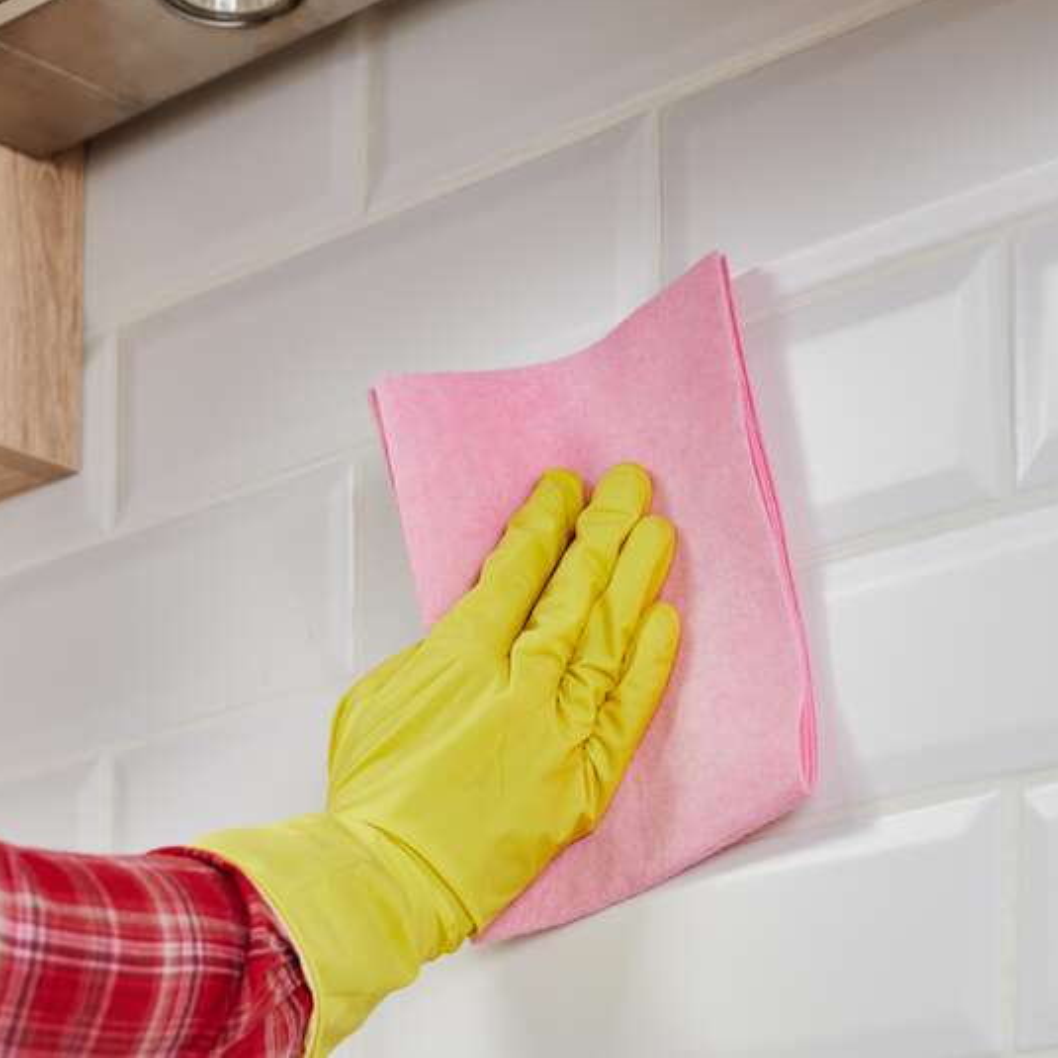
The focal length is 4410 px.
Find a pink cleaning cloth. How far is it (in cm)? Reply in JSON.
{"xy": [710, 572], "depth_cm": 161.8}
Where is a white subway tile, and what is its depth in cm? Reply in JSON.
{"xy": [1053, 72], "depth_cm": 158.2}
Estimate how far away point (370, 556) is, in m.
1.761
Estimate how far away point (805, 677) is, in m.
1.572
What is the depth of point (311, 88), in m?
1.864
